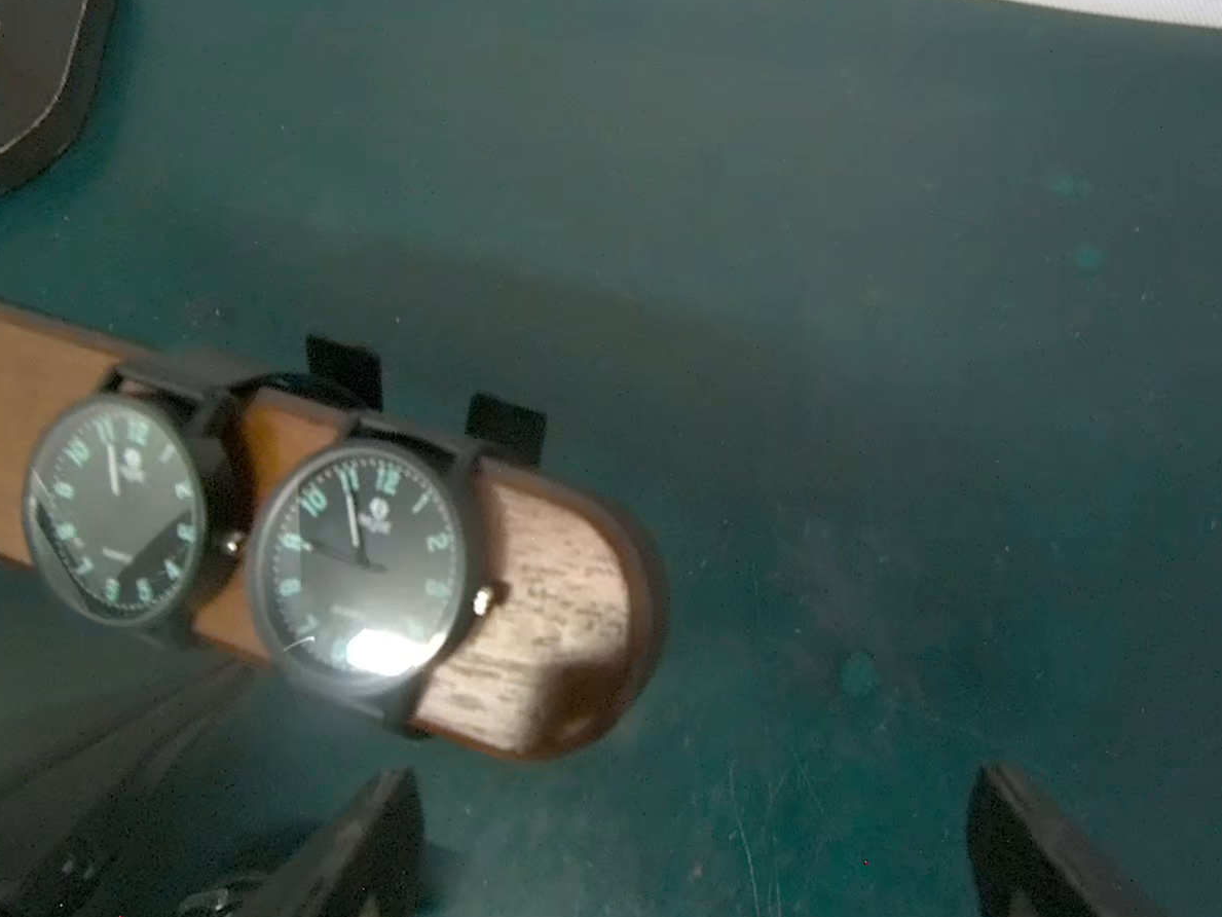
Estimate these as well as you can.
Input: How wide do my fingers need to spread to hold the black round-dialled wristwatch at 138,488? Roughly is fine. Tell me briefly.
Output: The span of the black round-dialled wristwatch at 138,488 from edge to edge is 4 cm.
